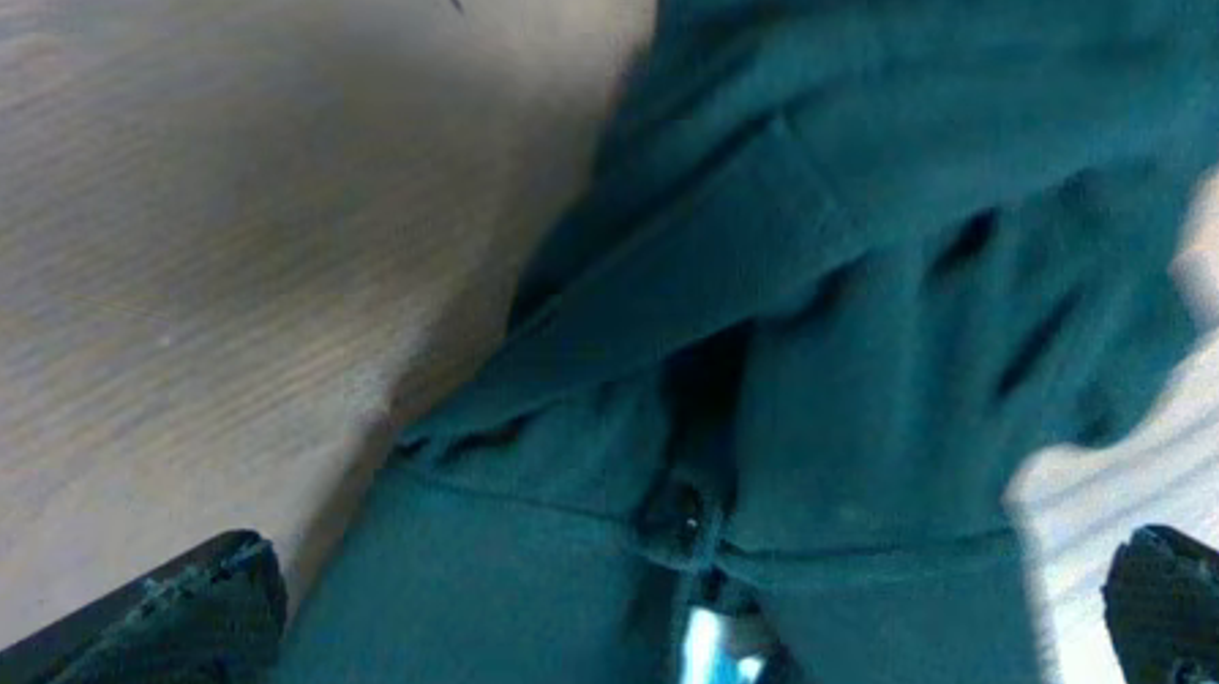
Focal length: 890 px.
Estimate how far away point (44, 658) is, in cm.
6.5
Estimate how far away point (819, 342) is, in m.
0.244
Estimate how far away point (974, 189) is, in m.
0.260
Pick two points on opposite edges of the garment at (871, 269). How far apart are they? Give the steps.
Actual size: about 18.9 cm
Edges: (596, 165), (1162, 380)
Size in pixels = sqrt((1162 - 596)^2 + (380 - 165)^2) = 605 px
